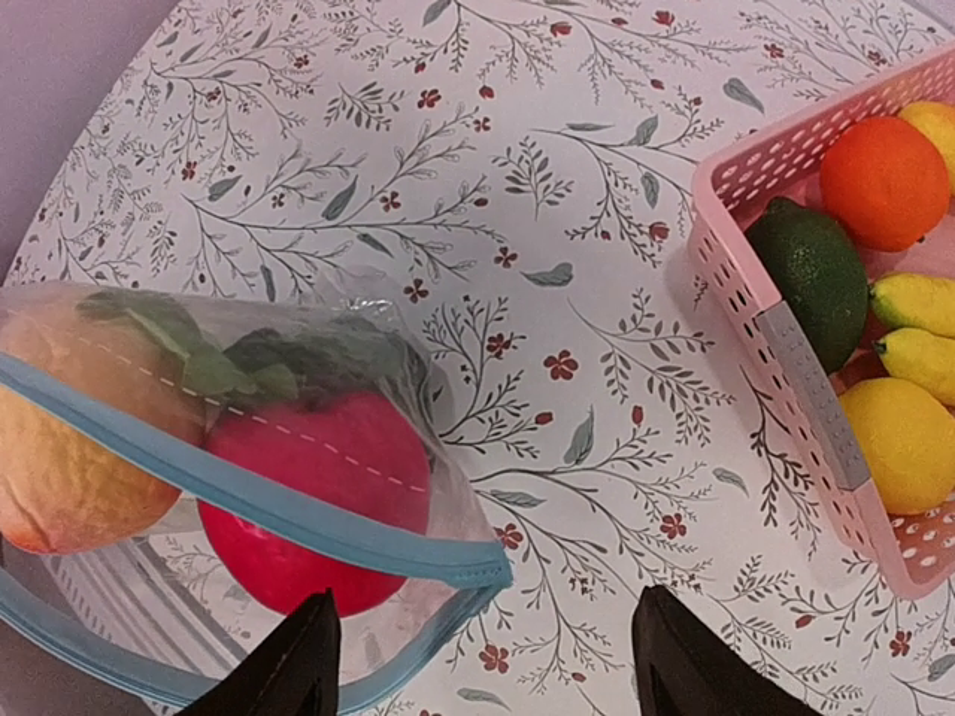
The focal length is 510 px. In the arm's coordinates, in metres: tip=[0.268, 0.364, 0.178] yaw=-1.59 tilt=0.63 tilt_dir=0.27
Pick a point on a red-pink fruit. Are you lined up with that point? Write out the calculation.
Red-pink fruit: pixel (360, 448)
Going straight down, the gripper lands at: (550, 506)
Error right in the picture ≈ -0.039 m
Error up in the picture ≈ 0.034 m
Picture right, in the arm's axes = (cos(yaw), sin(yaw)) = (cos(-1.59), sin(-1.59)) = (-0.019, -1.000)
Picture up, in the arm's axes = (-sin(yaw), cos(yaw)) = (1.000, -0.019)
Move = error right × picture right + error up × picture up = -0.039 × (-0.019, -1.000) + 0.034 × (1.000, -0.019) = (0.035, 0.038) m
Target = tip + move = (0.268, 0.364) + (0.035, 0.038) = (0.303, 0.402) m
Length of the move = √(0.035² + 0.038²) = 0.052 m
Lined up (within 0.02 m)? 0.052 ≥ 0.02, so no
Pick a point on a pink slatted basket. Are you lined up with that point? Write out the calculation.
Pink slatted basket: pixel (778, 160)
Going straight down, the gripper lands at: (550, 506)
Error right in the picture ≈ 0.124 m
Error up in the picture ≈ 0.158 m
Picture right, in the arm's axes = (cos(yaw), sin(yaw)) = (cos(-1.59), sin(-1.59)) = (-0.019, -1.000)
Picture up, in the arm's axes = (-sin(yaw), cos(yaw)) = (1.000, -0.019)
Move = error right × picture right + error up × picture up = 0.124 × (-0.019, -1.000) + 0.158 × (1.000, -0.019) = (0.156, -0.127) m
Target = tip + move = (0.268, 0.364) + (0.156, -0.127) = (0.424, 0.237) m
Length of the move = √(0.156² + (-0.127)²) = 0.201 m
Lined up (within 0.02 m)? 0.201 ≥ 0.02, so no
